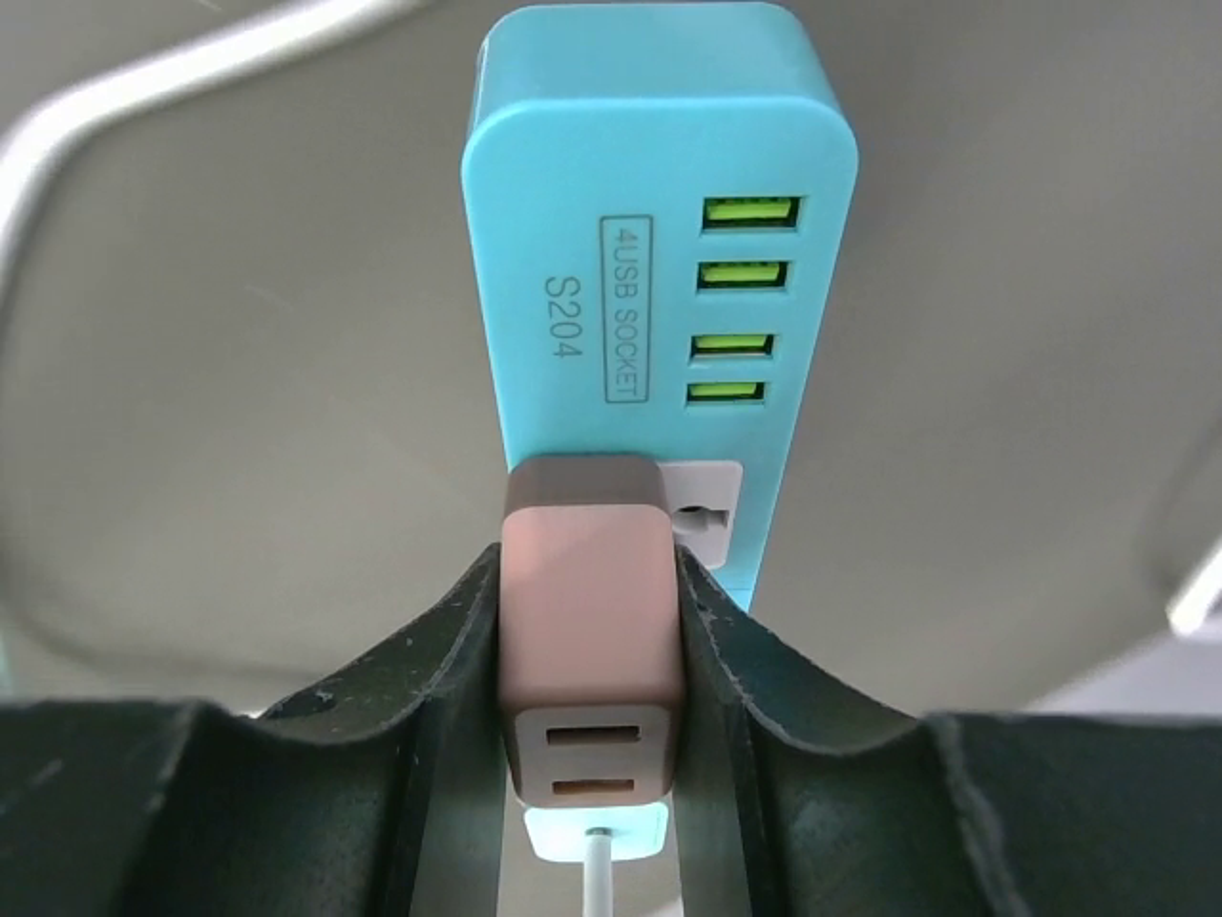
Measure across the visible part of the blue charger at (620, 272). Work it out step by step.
Physical size: about 5.1 cm
Endpoints: (469, 236), (820, 321)
Apparent size = sqrt((820 - 469)^2 + (321 - 236)^2) = 361 px
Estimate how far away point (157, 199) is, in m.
0.18
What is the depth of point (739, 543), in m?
0.14
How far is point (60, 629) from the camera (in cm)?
24.8
